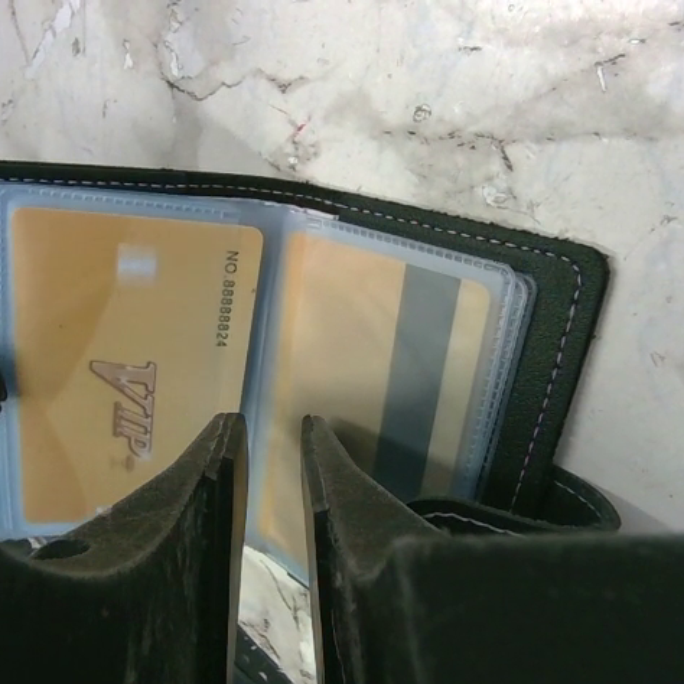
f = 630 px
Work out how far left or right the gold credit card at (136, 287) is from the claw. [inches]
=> 1.2 inches to the left.
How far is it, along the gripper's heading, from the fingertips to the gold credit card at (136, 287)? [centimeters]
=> 2.2 centimeters.
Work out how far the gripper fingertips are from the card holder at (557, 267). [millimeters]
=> 73 millimeters.
